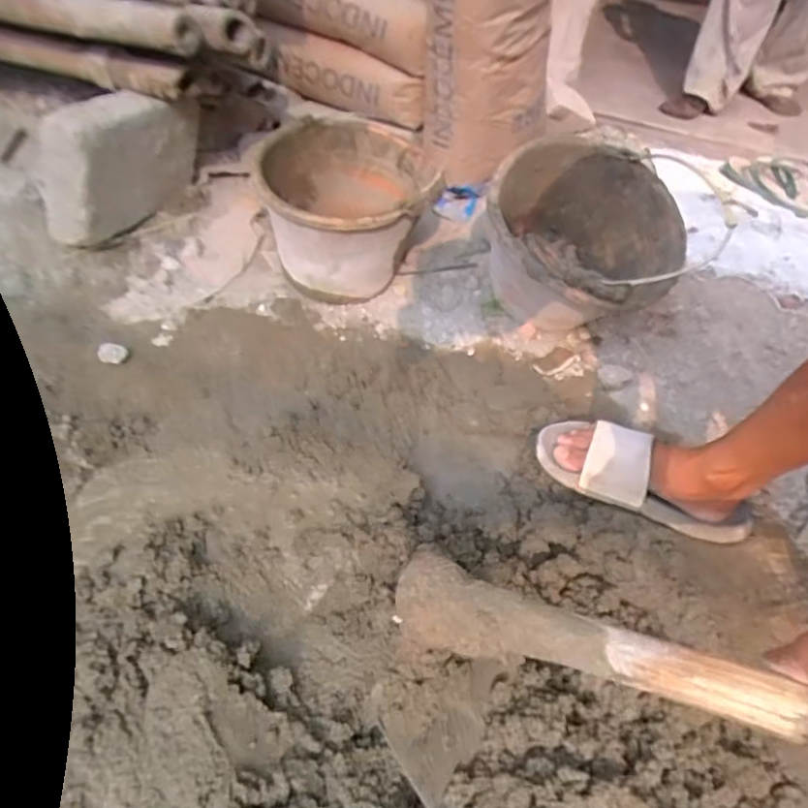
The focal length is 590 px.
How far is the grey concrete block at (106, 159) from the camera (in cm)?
102.9
